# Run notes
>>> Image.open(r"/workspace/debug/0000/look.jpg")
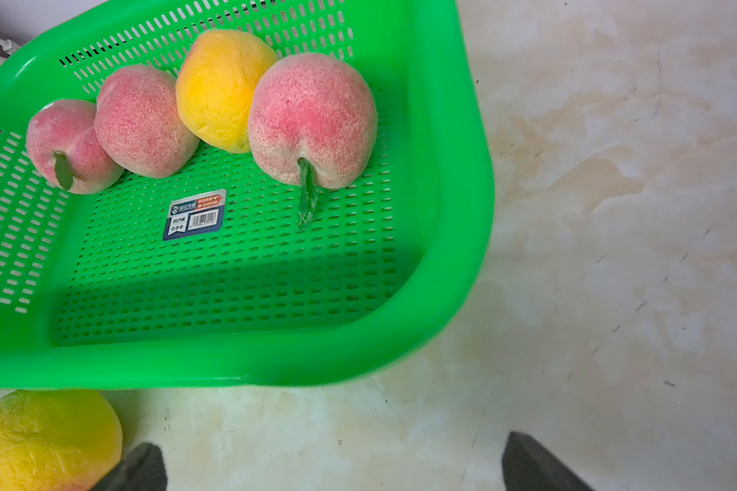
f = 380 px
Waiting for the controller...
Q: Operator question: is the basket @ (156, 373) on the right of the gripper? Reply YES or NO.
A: NO
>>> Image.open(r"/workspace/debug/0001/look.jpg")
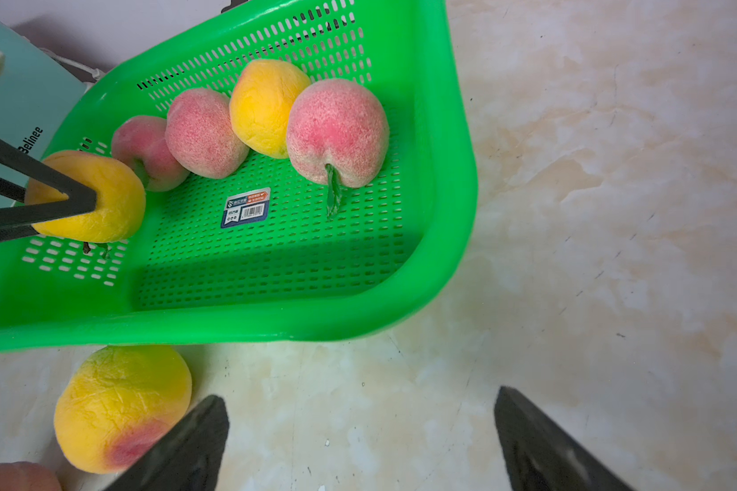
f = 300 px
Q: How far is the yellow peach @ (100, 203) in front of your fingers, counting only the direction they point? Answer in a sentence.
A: Measured along the approach axis, the fingertips are short of the yellow peach @ (100, 203) by 16.3 cm.
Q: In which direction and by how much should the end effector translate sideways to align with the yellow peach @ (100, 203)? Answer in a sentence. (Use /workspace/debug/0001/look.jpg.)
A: The off-center distance of the yellow peach @ (100, 203) from the gripper centerline is 21.2 cm left.
